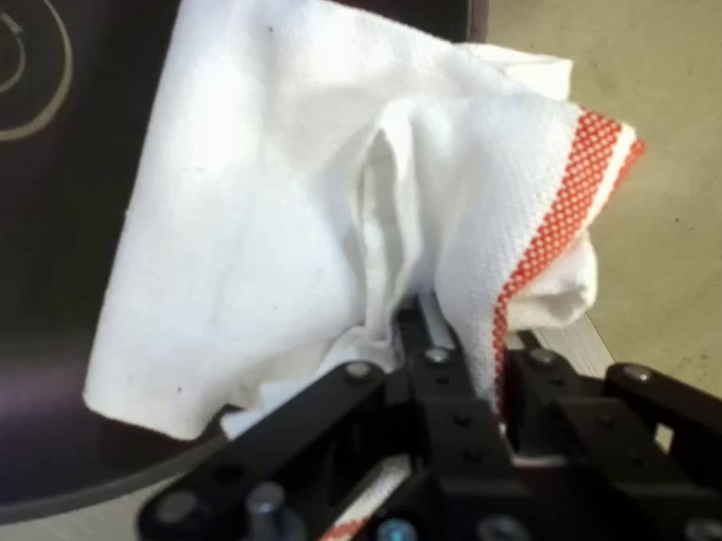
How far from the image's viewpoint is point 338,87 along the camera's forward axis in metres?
0.15

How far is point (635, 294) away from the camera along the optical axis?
1639mm

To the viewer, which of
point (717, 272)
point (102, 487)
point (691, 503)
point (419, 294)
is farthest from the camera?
point (717, 272)

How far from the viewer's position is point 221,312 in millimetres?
158

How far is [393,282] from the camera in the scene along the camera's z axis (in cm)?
14.8

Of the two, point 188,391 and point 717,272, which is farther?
point 717,272

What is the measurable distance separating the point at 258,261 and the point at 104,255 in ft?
0.32

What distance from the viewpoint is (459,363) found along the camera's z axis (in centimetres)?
12.6

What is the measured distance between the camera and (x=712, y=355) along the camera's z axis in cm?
182.4

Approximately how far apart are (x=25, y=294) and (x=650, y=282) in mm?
1731

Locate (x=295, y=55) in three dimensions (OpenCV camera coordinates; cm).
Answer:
(-1.7, -5.7, 14.7)

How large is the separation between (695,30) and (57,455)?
1628mm

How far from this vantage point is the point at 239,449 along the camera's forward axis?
9.4cm

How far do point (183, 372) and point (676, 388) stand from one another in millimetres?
128

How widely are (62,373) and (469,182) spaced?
7.52 inches

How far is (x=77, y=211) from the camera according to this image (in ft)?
0.69

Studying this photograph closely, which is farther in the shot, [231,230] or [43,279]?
[43,279]

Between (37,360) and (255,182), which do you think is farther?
(37,360)

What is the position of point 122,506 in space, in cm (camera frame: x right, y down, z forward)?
(-11.4, 11.4, 26.3)

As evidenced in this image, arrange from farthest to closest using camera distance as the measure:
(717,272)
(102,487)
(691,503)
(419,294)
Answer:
(717,272), (102,487), (419,294), (691,503)

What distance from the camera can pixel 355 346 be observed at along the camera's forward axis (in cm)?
15.0

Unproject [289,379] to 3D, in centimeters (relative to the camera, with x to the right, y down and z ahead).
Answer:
(-2.1, 3.2, 16.0)

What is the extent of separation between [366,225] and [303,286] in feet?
0.08
